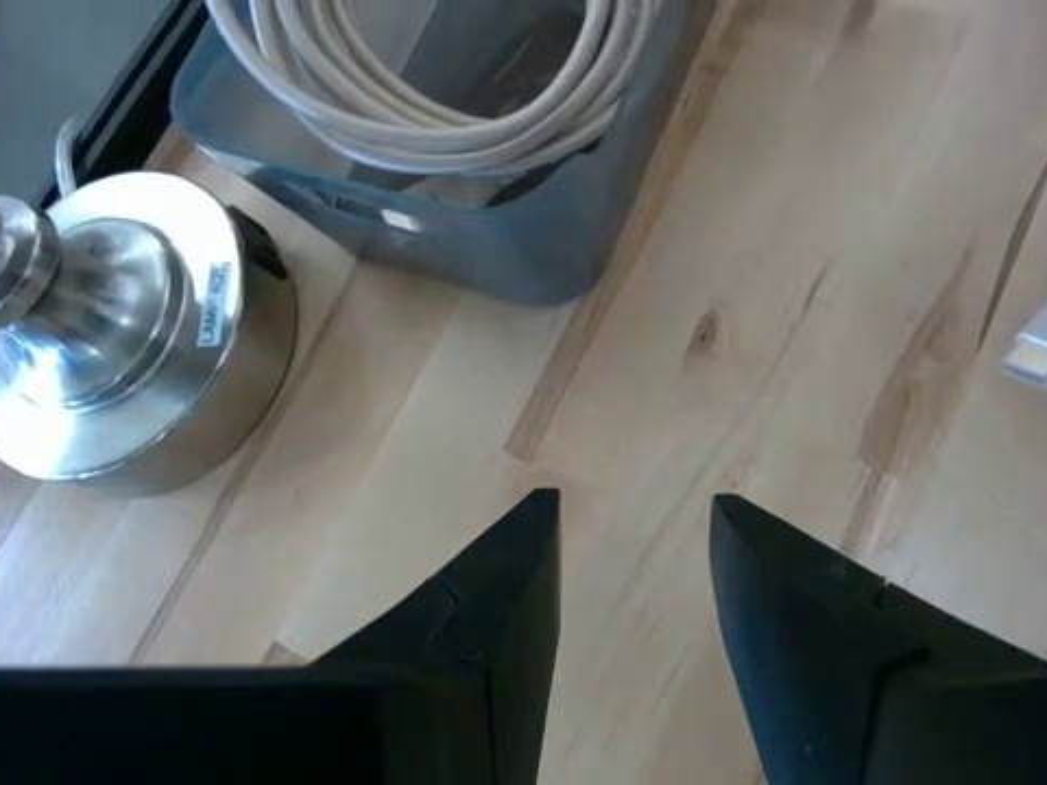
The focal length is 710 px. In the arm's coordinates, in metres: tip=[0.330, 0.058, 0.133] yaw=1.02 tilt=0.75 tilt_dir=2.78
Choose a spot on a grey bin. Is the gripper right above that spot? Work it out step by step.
Grey bin: pixel (524, 249)
Spot straight below the gripper: (671, 606)
Error right in the picture: about -0.038 m
Error up in the picture: about 0.104 m
Picture right, in the arm's axes = (cos(yaw), sin(yaw)) = (cos(1.02), sin(1.02)) = (0.523, 0.852)
Picture up, in the arm's axes = (-sin(yaw), cos(yaw)) = (-0.852, 0.523)
Move = error right * picture right + error up * picture up = -0.038 * (0.523, 0.852) + 0.104 * (-0.852, 0.523) = (-0.108, 0.022) m
New position = tip + move = (0.330, 0.058) + (-0.108, 0.022) = (0.222, 0.080) m
Distance to move = sqrt((-0.108)^2 + 0.022^2) = 0.110 m
Lined up (within 0.02 m)? 0.110 >= 0.02, so no
